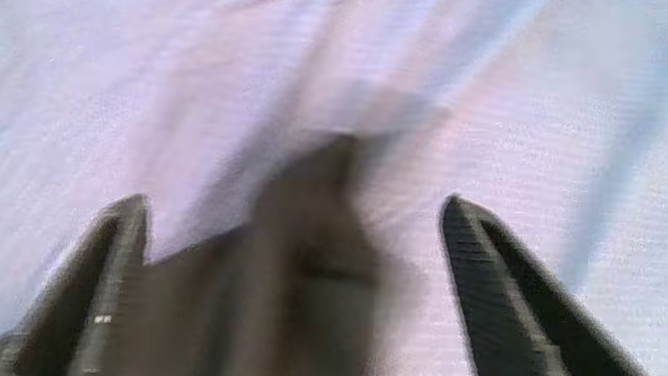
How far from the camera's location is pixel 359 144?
31.9cm

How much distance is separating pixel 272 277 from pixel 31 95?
0.131m

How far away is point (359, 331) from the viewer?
0.287 meters

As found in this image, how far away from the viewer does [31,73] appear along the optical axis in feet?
0.734

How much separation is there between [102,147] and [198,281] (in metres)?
0.071

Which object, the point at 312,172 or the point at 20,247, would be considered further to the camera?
the point at 312,172

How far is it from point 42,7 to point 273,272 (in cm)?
15.5

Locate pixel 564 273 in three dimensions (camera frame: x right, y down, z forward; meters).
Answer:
(0.127, 0.049, 0.341)

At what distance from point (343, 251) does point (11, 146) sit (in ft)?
0.538

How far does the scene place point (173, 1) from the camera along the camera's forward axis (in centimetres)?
26.9

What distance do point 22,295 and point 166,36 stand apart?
0.437 ft

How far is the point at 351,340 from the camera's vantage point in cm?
28.4

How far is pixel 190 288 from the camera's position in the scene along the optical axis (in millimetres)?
246

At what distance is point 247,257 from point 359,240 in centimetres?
6.7

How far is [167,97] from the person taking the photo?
25.4cm

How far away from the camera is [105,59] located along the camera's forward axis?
0.797 feet

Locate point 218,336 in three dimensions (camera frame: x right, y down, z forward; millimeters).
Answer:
(-51, 65, 245)

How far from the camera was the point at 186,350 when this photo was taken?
238 mm

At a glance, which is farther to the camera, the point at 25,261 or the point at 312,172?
the point at 312,172

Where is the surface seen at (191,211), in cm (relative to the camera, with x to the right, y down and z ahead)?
(-6.3, 1.0, 24.6)
